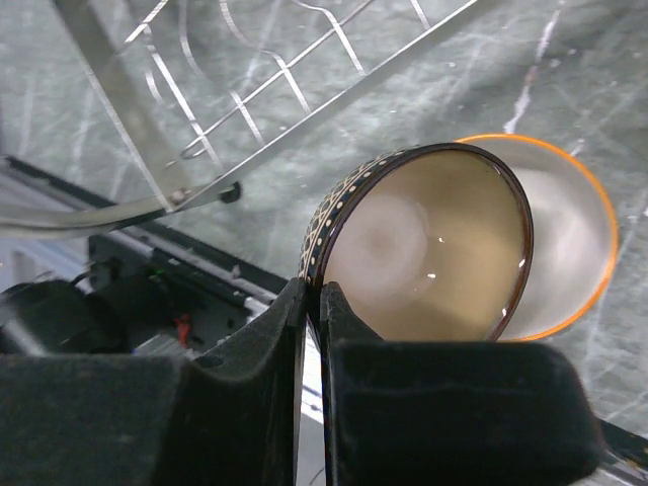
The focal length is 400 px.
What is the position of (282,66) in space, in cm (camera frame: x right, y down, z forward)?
(-3.4, -12.2, 27.8)

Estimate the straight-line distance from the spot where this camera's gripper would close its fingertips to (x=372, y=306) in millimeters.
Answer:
42

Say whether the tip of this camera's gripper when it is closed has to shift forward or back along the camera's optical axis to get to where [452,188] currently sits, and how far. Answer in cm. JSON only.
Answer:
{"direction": "forward", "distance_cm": 2.1}

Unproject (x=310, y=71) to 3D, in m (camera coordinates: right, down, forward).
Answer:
(-0.015, -0.115, 0.271)

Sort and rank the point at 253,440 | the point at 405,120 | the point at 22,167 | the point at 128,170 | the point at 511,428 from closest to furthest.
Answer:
the point at 511,428, the point at 253,440, the point at 405,120, the point at 128,170, the point at 22,167

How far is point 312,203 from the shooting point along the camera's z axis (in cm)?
30.0

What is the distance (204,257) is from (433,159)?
0.281 meters

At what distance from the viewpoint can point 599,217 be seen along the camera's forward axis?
0.211m

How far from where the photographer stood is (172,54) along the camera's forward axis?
0.315 meters

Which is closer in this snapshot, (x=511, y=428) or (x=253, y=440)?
(x=511, y=428)

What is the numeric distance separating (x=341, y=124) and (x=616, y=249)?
0.180 meters

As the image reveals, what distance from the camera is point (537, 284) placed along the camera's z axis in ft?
0.742

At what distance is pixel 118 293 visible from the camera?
0.340 metres

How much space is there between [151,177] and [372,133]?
148mm

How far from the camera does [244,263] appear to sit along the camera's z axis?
0.351 m

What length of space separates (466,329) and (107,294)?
0.293 metres

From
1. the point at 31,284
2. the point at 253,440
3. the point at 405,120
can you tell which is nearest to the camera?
the point at 253,440

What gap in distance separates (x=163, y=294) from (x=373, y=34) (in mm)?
283

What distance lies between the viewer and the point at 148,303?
353 millimetres

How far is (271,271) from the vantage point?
0.336 metres

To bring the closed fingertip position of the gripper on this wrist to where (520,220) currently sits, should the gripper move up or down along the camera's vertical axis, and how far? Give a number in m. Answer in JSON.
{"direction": "up", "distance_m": 0.025}

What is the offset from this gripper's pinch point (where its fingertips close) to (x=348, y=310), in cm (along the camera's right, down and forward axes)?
(0.8, 0.3, -3.9)

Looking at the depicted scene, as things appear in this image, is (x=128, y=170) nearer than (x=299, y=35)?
No

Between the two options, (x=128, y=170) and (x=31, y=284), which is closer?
(x=31, y=284)

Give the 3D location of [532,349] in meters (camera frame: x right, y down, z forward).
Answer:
(0.017, 0.009, 0.034)

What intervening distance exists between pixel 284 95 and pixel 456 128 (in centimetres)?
12.3

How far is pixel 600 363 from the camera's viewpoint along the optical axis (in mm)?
245
